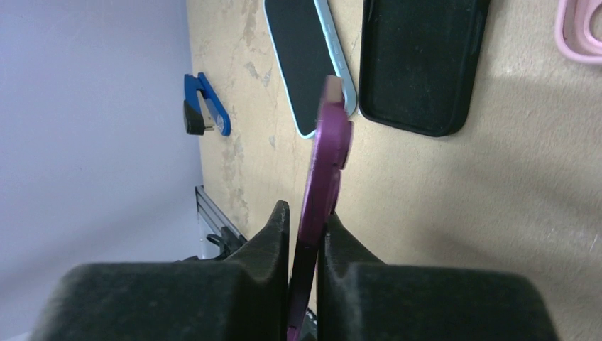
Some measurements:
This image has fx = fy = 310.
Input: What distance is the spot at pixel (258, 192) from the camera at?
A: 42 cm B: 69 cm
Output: A
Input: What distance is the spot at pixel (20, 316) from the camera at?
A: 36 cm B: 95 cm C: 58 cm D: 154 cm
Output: C
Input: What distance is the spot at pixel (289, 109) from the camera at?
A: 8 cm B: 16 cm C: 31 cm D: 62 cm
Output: C
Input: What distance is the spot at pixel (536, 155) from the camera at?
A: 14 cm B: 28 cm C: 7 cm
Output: A
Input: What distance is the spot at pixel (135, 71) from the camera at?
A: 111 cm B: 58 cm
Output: B
